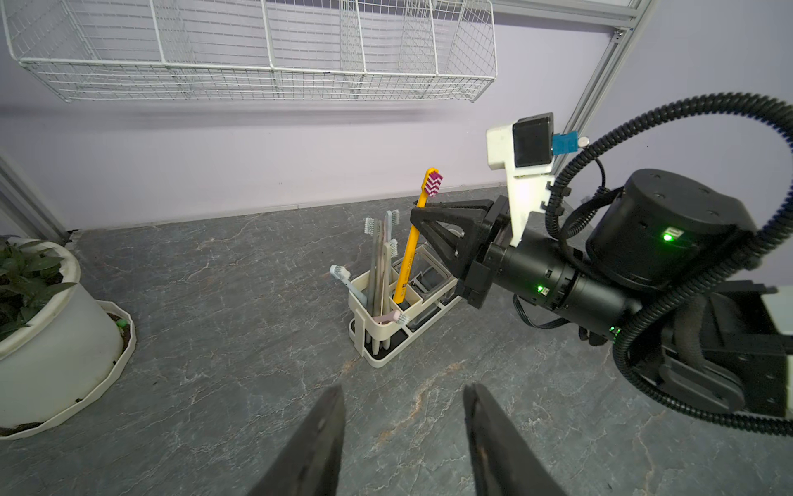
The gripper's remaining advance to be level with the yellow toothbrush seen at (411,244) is 218 mm.
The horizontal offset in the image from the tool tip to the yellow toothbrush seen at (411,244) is 13 mm right.
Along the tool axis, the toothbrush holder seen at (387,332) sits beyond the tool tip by 204 mm.
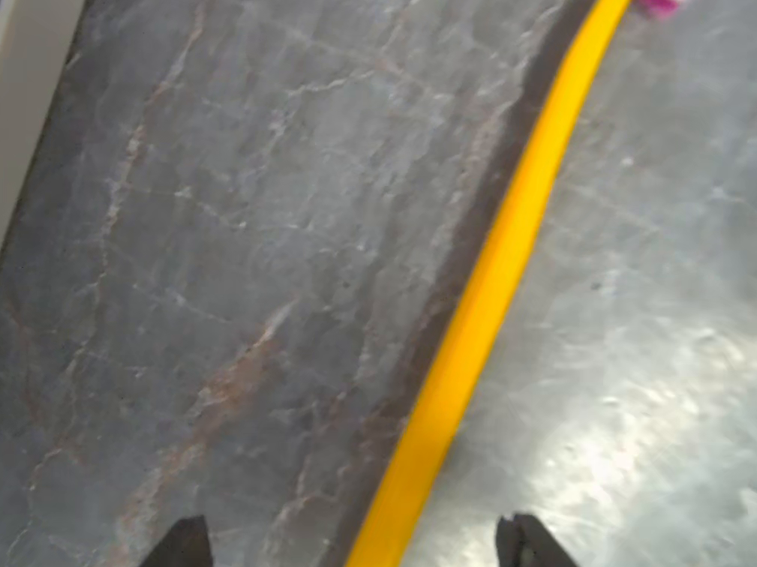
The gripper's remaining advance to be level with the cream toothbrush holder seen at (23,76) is 61 mm.
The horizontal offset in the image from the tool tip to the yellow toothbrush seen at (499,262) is 32 mm right.
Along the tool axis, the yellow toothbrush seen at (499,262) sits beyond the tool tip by 31 mm.
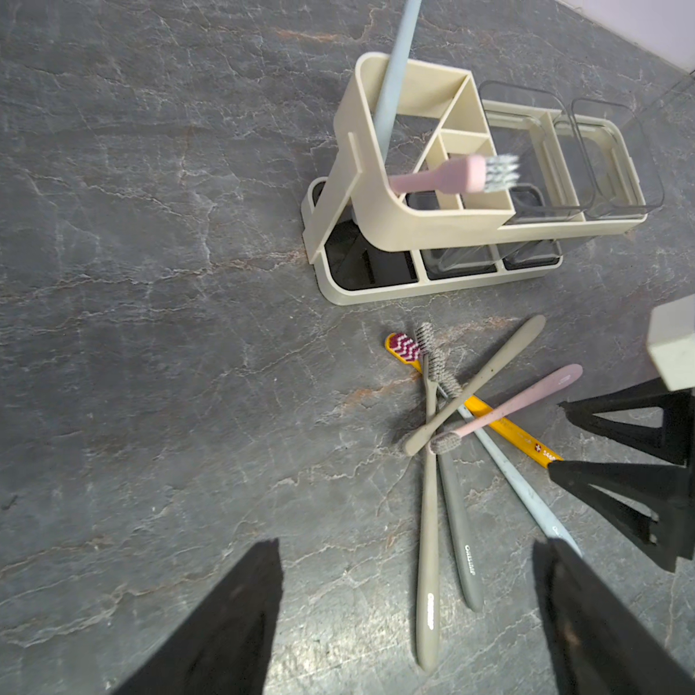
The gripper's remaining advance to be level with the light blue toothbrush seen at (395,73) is 159 mm.
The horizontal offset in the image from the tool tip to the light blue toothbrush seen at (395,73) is 3 mm left.
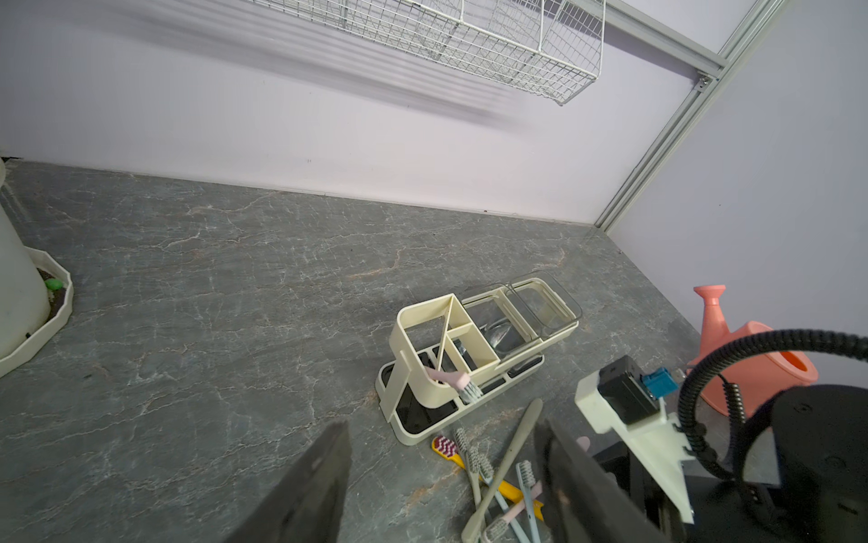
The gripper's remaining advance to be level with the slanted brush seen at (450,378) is 114 mm.
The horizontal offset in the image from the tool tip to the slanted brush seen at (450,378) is 10 mm right.
